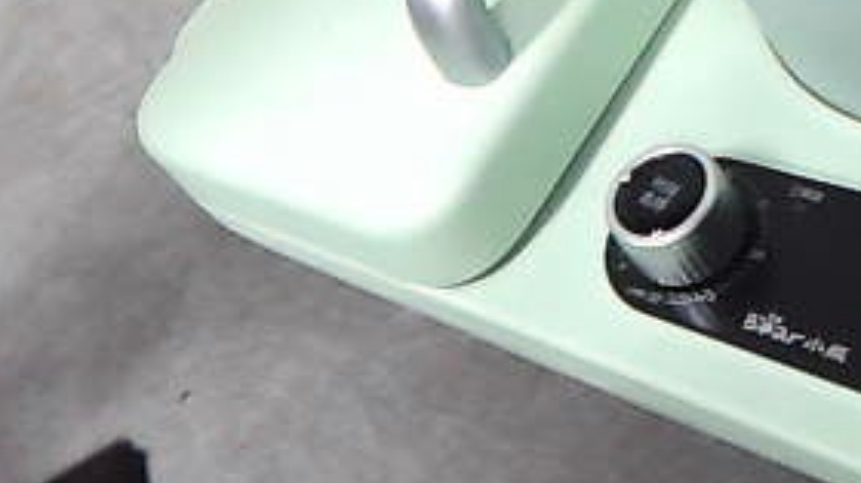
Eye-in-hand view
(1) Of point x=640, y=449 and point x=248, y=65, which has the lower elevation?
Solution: Point x=640, y=449.
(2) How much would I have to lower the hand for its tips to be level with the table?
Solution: 23.2 cm.
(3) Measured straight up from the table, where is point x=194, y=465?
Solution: 0.0 cm.
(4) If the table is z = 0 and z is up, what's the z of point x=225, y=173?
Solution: 8.4 cm.
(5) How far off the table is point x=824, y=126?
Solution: 5.6 cm.
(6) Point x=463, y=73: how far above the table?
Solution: 9.5 cm.
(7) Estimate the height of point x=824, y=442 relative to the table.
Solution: 5.3 cm.
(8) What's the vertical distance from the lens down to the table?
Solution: 33.4 cm.
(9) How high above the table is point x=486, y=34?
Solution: 10.1 cm.
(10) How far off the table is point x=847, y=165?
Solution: 5.5 cm.
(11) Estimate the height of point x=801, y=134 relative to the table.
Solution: 5.5 cm.
